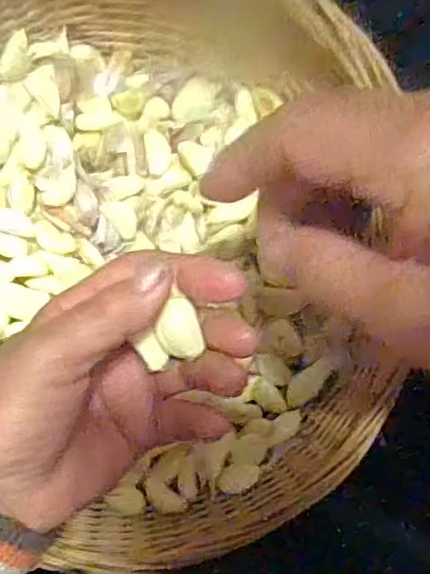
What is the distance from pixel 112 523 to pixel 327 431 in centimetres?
10.5

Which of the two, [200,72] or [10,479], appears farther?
[200,72]

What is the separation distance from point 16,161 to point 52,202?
23 millimetres

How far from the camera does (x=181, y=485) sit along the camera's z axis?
287 millimetres

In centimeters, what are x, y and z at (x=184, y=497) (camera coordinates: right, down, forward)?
(-1.4, 9.6, 28.3)

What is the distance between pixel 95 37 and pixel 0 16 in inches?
1.71

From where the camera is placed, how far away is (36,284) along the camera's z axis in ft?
0.952

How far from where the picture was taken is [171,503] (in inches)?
11.05

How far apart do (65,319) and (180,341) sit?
0.170ft

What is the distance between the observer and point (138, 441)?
250mm

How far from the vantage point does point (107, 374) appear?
24.9cm

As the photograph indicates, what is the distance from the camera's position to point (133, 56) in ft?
1.022

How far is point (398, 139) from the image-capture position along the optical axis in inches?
6.52

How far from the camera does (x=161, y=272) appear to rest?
220mm

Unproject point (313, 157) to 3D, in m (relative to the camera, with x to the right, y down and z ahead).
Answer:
(0.024, -0.031, 0.176)

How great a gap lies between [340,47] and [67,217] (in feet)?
0.418

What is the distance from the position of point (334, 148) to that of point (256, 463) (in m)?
0.162

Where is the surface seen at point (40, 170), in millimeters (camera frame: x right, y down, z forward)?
(-79, -50, 291)

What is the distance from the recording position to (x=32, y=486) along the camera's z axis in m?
0.211
